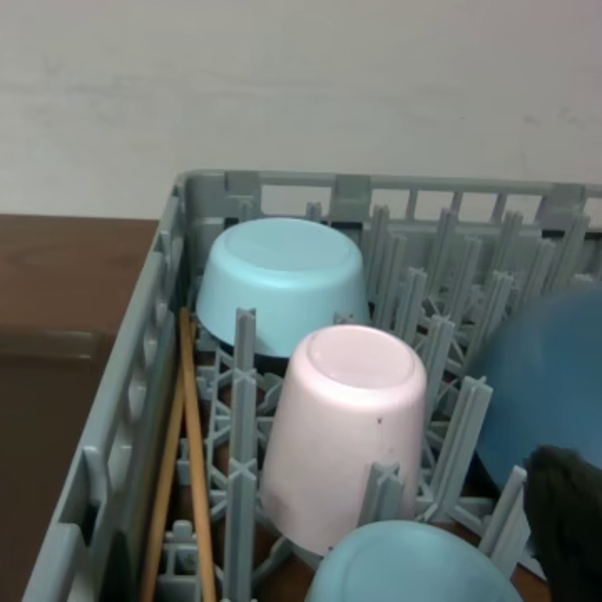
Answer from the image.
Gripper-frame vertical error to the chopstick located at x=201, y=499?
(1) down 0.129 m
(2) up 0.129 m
1

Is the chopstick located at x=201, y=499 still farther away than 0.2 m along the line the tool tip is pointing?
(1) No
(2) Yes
1

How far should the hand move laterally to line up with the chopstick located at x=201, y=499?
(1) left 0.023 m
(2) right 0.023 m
1

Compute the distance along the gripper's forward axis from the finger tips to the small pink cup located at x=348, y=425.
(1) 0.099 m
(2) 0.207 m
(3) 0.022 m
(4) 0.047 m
1

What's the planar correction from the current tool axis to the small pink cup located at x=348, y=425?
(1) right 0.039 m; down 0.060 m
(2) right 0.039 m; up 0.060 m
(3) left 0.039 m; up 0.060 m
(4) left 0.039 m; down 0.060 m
1

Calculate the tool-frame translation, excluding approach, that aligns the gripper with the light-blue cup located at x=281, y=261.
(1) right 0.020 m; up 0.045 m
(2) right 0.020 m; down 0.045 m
2

